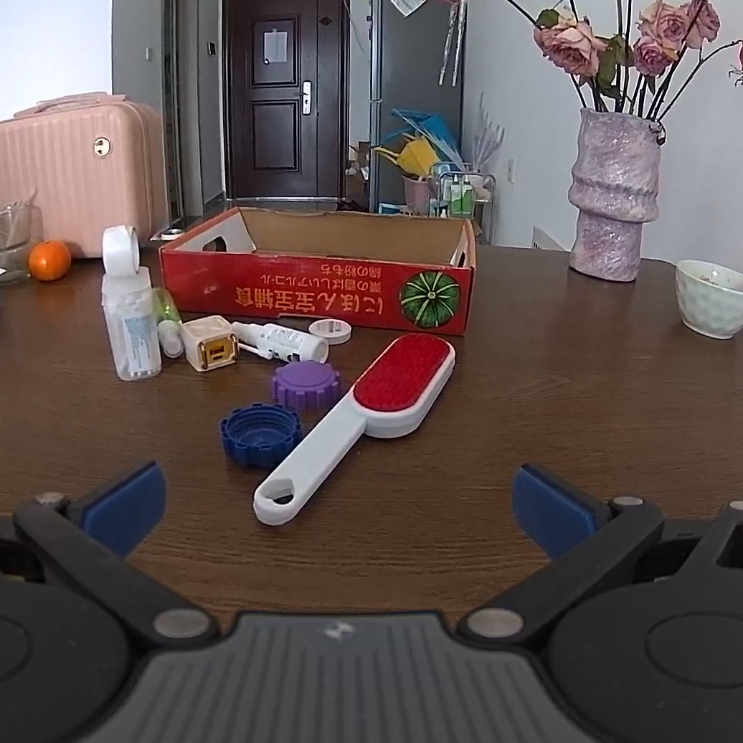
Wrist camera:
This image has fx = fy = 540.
From the camera's view, which side of the vase should you push, right or left, to slide it toward the charger plug?
A) right
B) left
-> A)
If this photo were converted to a disparity image with closer points shown lighter, which would be lighter, the vase or the purple cap at column 308, row 383?
A) the vase
B) the purple cap
-> B)
If you average the pixel positions of the charger plug and the vase, is the result to the left or right of the vase?
A) left
B) right
-> A)
